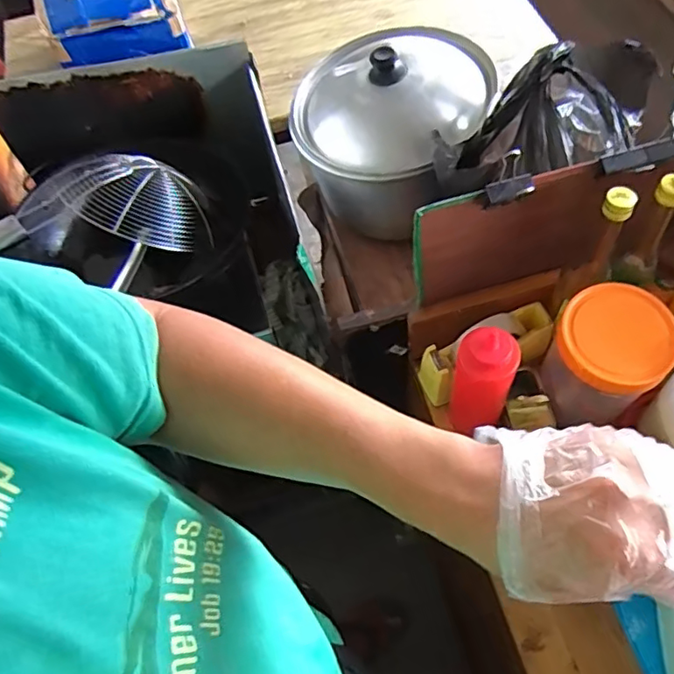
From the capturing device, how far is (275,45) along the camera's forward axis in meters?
1.416

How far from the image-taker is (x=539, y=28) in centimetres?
134.9

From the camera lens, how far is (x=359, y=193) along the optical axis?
34.69 inches

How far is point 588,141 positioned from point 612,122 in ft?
0.140

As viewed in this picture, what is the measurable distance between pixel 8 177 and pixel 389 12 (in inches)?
37.33

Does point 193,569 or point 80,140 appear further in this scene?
point 80,140

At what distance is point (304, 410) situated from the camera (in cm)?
33.1

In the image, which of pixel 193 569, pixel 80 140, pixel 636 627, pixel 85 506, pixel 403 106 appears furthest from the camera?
pixel 80 140

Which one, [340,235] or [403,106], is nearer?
[403,106]

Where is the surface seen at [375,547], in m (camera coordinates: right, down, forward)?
(0.103, 0.554, 1.442)

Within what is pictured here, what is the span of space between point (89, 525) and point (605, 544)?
0.236 meters

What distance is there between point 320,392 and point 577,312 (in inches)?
14.97

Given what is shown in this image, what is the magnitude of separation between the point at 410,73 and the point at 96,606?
82.7cm

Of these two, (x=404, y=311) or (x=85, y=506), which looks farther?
(x=404, y=311)

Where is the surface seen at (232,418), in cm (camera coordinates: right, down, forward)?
(-6.2, 5.0, 34.8)

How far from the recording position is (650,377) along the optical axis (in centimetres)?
54.4

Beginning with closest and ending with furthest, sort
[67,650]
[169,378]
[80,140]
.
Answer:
[67,650], [169,378], [80,140]

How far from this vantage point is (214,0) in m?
1.550

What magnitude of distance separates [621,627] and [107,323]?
0.608 metres

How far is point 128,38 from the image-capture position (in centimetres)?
119.4

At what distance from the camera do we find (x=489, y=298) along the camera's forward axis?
0.718 meters

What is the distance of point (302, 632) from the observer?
0.401 metres

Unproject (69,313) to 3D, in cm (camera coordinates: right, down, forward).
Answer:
(-14.7, -1.2, 33.0)
